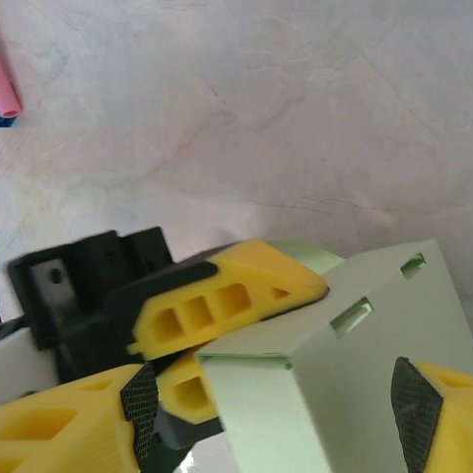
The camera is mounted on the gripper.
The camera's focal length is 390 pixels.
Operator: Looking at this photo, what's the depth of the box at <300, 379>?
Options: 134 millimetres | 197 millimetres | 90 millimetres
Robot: 90 millimetres
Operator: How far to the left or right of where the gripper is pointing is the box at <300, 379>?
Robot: 6 millimetres right
